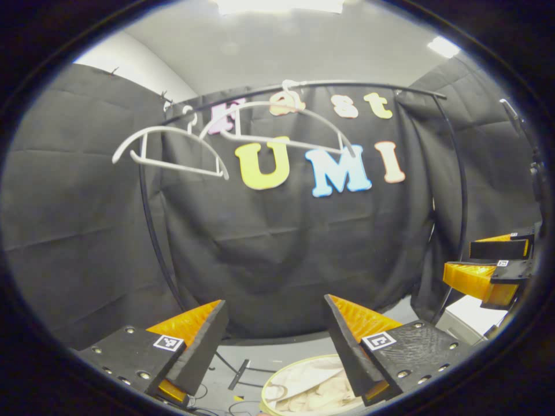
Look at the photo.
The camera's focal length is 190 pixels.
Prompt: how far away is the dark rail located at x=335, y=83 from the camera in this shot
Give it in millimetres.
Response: 331 mm

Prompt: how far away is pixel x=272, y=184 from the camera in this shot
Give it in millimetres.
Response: 954 mm

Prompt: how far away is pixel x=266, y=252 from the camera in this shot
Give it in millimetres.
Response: 929 mm

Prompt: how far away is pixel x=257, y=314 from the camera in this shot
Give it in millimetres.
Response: 961 mm

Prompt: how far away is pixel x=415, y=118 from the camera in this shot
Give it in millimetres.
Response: 841 mm

